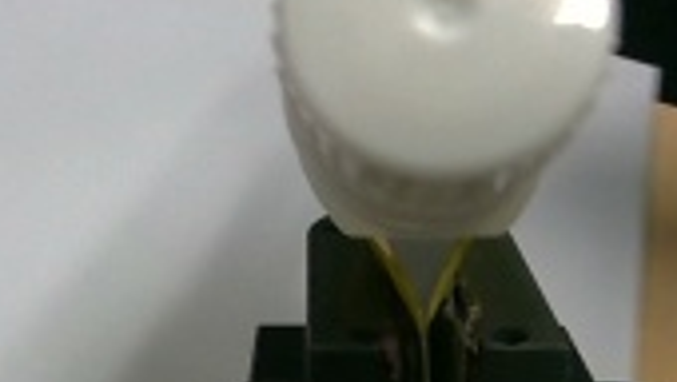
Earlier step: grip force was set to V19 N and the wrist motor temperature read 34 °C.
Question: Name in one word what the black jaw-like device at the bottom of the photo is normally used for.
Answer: Gripping

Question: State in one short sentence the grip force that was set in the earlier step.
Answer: The grip force was set to V19 N.

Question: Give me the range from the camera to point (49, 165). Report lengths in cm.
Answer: 35.1

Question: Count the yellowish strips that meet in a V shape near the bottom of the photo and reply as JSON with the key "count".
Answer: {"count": 2}

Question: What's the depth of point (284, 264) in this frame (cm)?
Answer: 32.5

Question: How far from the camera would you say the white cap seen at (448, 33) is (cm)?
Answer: 6.4

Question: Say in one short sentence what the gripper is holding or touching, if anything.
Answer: The gripper appears to be holding something with a round white cap with ridged sides.

